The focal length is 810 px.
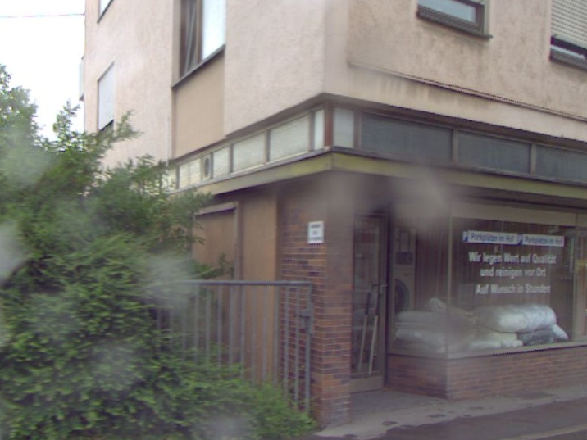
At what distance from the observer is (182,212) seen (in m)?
9.31

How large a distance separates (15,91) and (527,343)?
23.5 ft

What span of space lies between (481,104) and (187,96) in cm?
410

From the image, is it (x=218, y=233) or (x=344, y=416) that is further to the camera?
(x=218, y=233)

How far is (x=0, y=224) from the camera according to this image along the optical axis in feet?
22.3

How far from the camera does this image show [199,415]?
708cm

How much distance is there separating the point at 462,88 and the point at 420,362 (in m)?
3.01

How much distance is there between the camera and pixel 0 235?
22.4ft

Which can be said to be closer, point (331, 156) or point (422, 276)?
point (331, 156)

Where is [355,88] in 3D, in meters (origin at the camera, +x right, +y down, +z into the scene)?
(0.54, -1.17, 7.94)

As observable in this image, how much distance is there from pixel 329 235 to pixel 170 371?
201 centimetres

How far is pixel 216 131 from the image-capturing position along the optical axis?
1030 cm

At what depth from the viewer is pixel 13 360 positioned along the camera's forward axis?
21.6 ft

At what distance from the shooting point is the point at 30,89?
8827mm

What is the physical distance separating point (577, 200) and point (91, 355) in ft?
25.3

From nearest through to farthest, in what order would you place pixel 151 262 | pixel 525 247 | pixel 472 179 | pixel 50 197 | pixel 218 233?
pixel 151 262, pixel 50 197, pixel 472 179, pixel 218 233, pixel 525 247

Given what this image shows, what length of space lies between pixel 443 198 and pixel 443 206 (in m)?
0.09

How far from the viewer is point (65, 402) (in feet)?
22.5

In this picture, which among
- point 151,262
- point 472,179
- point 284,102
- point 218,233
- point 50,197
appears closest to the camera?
point 151,262

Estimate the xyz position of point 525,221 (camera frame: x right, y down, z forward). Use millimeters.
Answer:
(3221, 46, 12403)

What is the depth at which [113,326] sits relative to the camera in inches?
268

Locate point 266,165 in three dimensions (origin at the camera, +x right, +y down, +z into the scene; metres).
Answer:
(-0.29, -0.52, 8.23)

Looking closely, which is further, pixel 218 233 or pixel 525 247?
pixel 525 247
